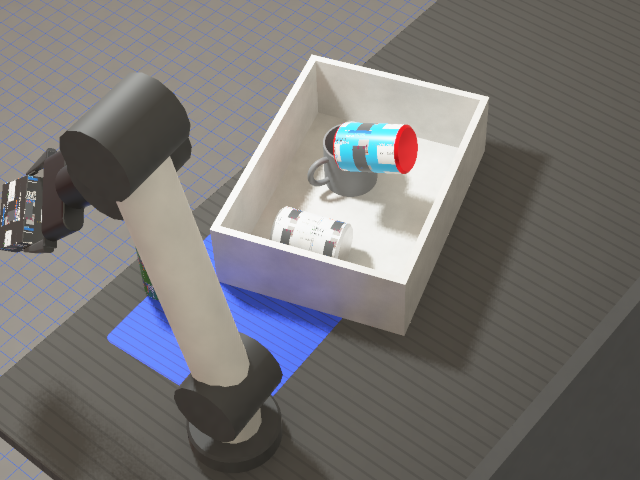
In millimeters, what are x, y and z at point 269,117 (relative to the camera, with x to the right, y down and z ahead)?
(-132, -320, 3519)

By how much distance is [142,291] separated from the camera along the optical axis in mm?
2039

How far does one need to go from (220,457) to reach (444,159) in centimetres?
66.4

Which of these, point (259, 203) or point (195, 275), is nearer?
point (195, 275)

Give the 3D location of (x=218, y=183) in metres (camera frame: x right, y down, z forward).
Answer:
(-0.254, -0.141, 3.373)

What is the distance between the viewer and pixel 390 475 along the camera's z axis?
181.8 cm

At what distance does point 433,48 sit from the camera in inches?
93.34

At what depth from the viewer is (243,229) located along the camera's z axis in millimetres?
2063

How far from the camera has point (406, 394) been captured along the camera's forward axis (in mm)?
1901

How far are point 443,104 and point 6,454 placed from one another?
1321mm

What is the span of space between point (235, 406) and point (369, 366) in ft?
0.909

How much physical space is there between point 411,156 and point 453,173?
6.8 cm

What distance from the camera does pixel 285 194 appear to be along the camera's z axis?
215.3cm

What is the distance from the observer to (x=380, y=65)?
2347 mm

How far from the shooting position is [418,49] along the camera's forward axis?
7.777ft

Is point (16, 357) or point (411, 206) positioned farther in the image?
point (16, 357)

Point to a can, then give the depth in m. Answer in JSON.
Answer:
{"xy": [312, 233], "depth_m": 2.005}

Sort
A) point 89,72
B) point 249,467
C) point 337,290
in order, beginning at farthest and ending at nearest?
1. point 89,72
2. point 337,290
3. point 249,467
